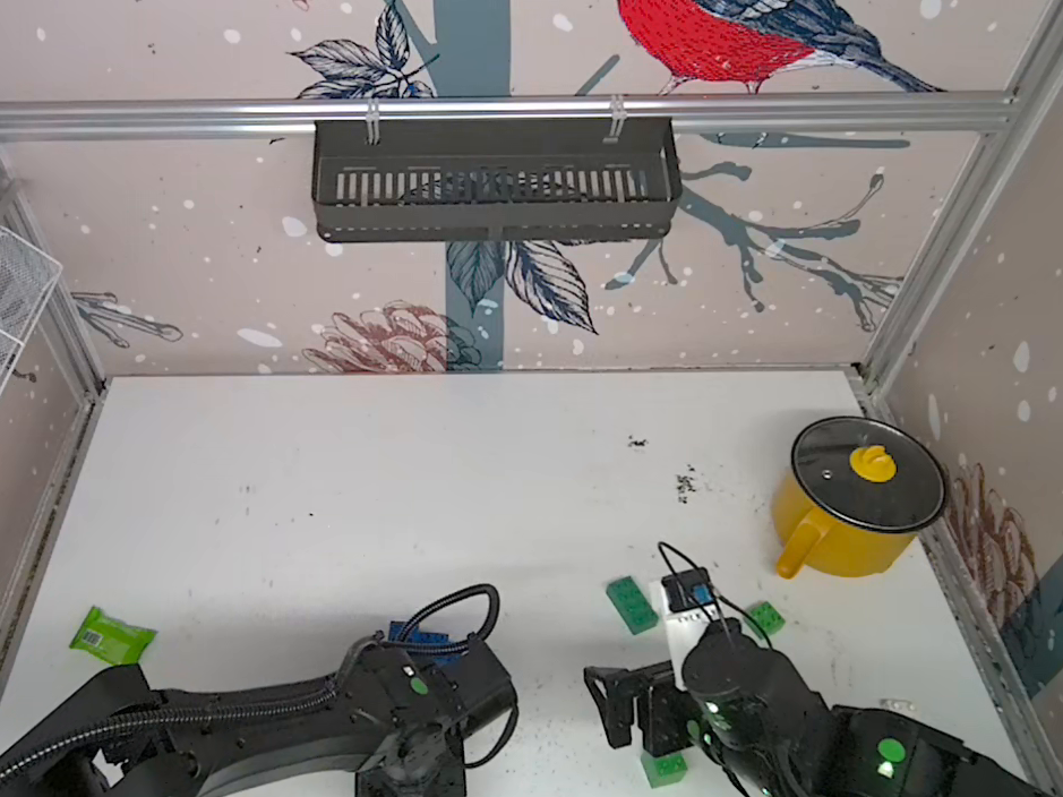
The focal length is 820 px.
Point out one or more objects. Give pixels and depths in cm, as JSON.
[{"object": "yellow pot with glass lid", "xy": [856, 493], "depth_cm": 95.8}, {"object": "black wire shelf basket", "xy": [377, 180], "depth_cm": 95.4}]
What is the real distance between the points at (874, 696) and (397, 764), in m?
0.61
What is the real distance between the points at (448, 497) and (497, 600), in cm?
34.2
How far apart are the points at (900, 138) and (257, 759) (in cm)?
99.7
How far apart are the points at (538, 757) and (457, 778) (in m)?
0.15
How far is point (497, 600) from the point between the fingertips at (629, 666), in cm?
13.9
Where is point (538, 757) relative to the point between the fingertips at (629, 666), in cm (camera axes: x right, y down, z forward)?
-7.2, 12.6, 10.8
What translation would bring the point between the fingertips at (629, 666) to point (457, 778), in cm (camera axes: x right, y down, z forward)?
-16.0, 10.0, -1.0
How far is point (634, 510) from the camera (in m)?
1.09
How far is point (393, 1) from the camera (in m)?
0.88
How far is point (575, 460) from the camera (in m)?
1.16
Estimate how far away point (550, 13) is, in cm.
89.4
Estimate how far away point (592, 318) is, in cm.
121.1
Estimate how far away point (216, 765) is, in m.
0.47
